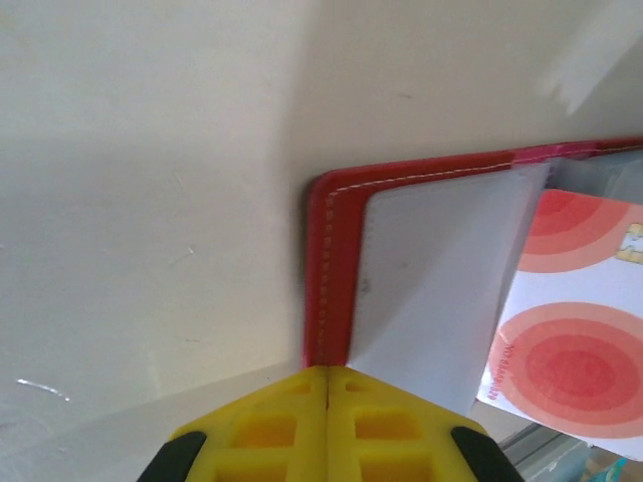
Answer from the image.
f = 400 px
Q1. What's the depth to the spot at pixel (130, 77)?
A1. The spot at pixel (130, 77) sits about 55 millimeters away.

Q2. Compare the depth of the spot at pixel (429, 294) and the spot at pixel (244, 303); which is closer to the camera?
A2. The spot at pixel (244, 303) sits closer.

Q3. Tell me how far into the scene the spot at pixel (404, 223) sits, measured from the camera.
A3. Depth: 87 millimeters.

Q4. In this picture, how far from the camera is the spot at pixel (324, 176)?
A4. Depth: 77 millimeters.

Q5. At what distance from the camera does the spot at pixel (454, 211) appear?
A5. Its depth is about 94 millimeters.

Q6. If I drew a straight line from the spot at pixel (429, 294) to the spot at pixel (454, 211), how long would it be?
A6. Roughly 23 millimeters.

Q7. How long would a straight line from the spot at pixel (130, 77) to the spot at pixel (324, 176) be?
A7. My estimate is 36 millimeters.

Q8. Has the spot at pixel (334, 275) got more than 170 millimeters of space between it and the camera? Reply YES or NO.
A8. NO.

